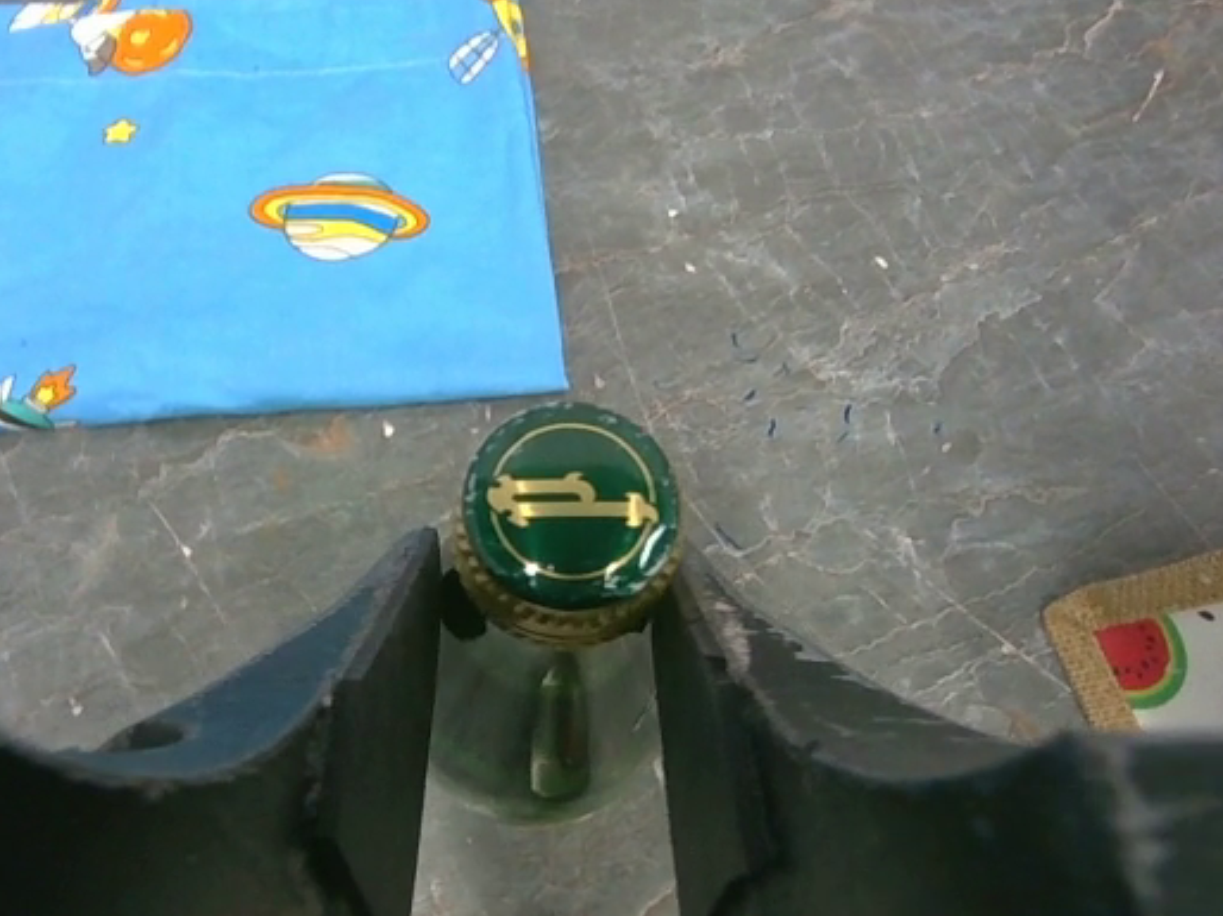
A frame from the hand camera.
Could you figure out which of the gold-and-green cap and the blue cloth is farther away? The blue cloth
how wide would u say the gold-and-green cap is
[millimeters] 24 millimetres
